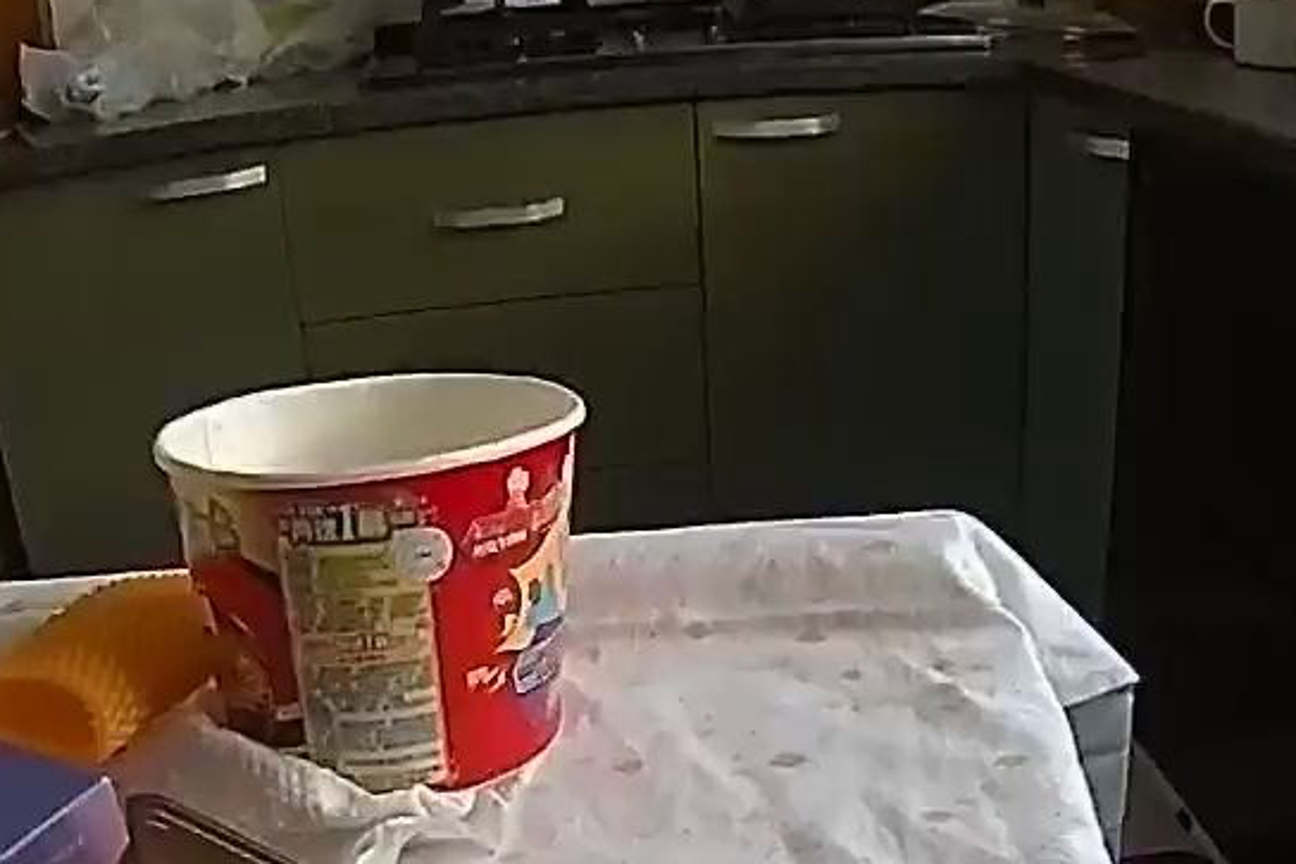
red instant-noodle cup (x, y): <379, 581>
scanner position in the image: Not in frame
